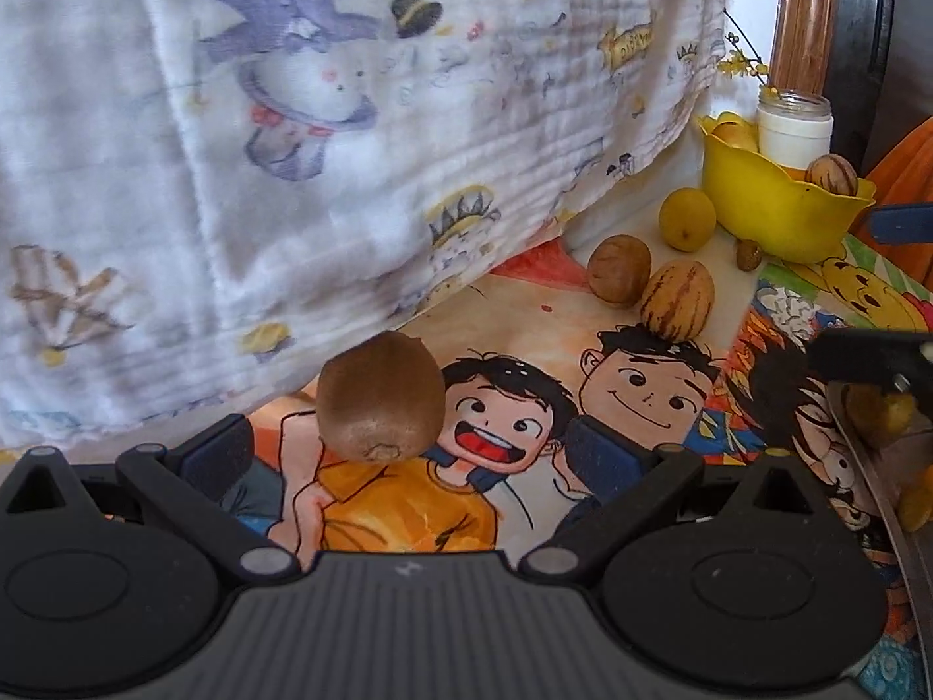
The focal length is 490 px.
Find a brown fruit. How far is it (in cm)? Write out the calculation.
Location: (381, 394)
Edge pixels: (316, 397), (444, 397)
Span in pixels = 444 - 316 = 128 px
Actual span ≈ 5.4 cm
Distance = focal length * actual span / span in pixels = 490 * 5.4 / 128 = 20.7 cm
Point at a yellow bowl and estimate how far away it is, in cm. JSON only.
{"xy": [799, 222], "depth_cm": 32.6}
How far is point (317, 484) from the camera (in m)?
0.193
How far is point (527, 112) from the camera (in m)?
0.173
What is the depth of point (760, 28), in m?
0.413
